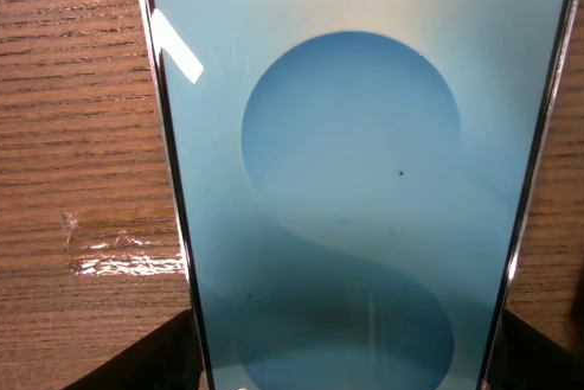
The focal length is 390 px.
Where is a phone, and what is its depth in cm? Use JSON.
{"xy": [355, 91], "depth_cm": 7.3}
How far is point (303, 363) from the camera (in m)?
0.097
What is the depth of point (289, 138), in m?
0.075
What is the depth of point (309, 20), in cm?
6.9
